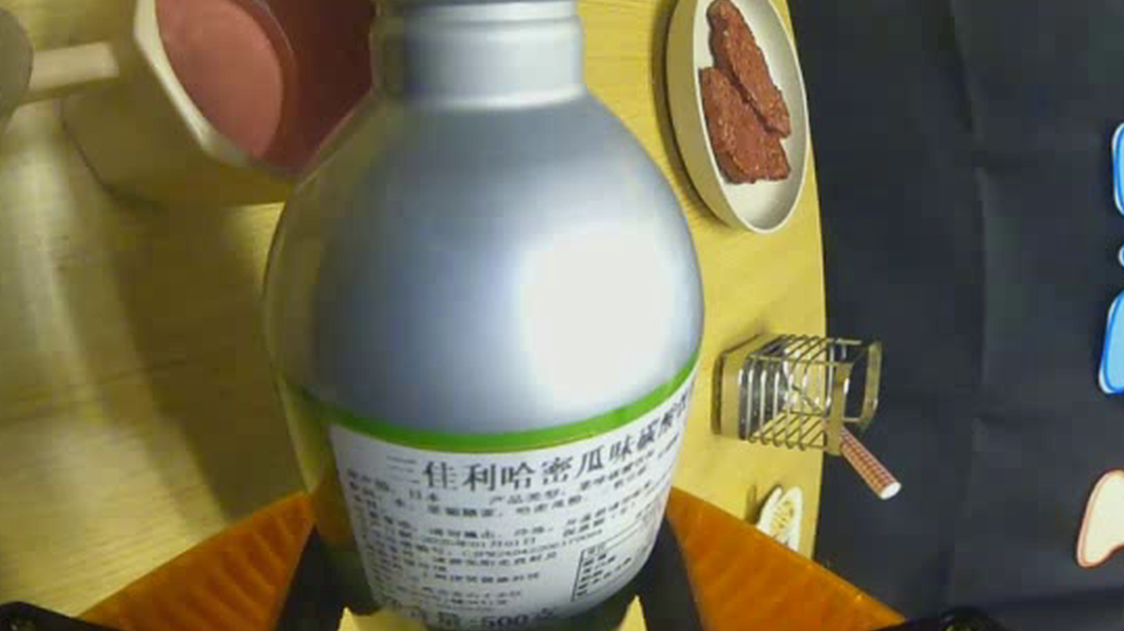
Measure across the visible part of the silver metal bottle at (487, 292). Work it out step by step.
True size: about 5.8 cm
Opposite edges: (274, 356), (688, 232)
Apparent size = sqrt((688 - 274)^2 + (356 - 232)^2) = 432 px
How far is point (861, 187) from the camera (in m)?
0.683
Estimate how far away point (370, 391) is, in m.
0.079
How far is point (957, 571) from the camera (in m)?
0.615
